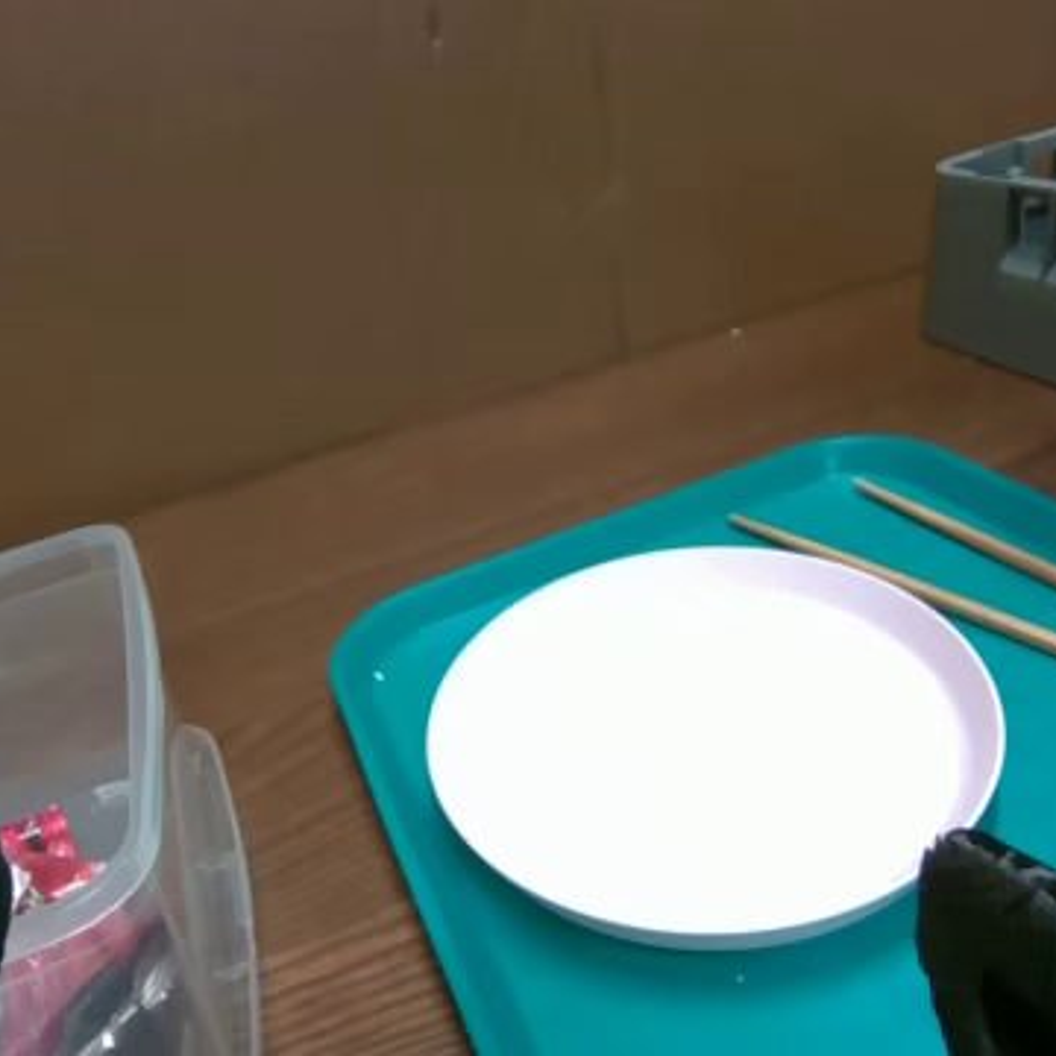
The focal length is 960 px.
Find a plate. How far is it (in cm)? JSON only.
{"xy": [717, 734], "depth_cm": 33.1}
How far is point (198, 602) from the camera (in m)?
0.488
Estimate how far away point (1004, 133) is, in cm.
68.4
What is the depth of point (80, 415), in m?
0.565
